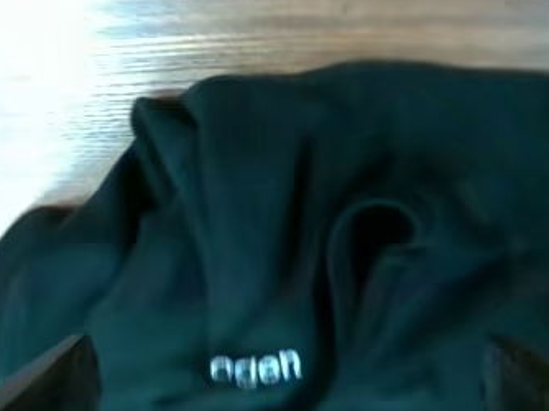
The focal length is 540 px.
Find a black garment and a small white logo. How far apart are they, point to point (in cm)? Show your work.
Black garment: pixel (357, 214), depth: about 18.5 cm
Small white logo: pixel (270, 369), depth: about 17.3 cm
Offset in the image plane: about 5.8 cm
Depth offset = 18.5 - 17.3 = 1.2 cm
Total distance = sqrt(offset in the image plane^2 + depth offset^2) = sqrt(5.8^2 + 1.2^2) = 5.9 cm
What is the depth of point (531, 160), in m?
0.214
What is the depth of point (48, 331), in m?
0.184
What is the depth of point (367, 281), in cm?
18.6
